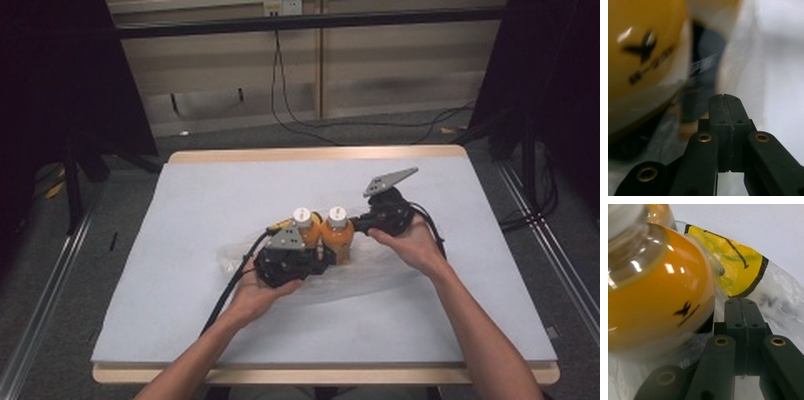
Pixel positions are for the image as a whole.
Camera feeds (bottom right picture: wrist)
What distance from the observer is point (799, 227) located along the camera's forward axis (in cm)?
25.4

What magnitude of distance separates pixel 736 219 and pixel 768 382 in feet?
0.933

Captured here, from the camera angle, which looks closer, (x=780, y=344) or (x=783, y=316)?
(x=780, y=344)

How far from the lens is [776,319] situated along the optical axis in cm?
17.8

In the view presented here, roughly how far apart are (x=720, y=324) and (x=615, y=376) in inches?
6.20

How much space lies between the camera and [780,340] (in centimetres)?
7.1

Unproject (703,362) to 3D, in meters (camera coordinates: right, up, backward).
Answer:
(-0.001, -0.021, -0.061)

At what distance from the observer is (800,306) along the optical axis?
18.2 cm

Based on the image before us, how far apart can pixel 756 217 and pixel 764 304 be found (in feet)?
0.586

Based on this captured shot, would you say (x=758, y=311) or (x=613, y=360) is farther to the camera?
(x=613, y=360)

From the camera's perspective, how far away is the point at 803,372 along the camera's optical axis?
0.052 m

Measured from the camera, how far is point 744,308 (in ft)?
0.328

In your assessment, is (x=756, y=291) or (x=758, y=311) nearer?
(x=758, y=311)

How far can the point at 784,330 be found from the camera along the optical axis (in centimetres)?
17.2

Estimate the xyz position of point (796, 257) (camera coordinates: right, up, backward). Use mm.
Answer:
(120, 59, -225)

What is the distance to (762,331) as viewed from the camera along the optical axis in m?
0.080

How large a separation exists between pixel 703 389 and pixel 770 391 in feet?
0.104
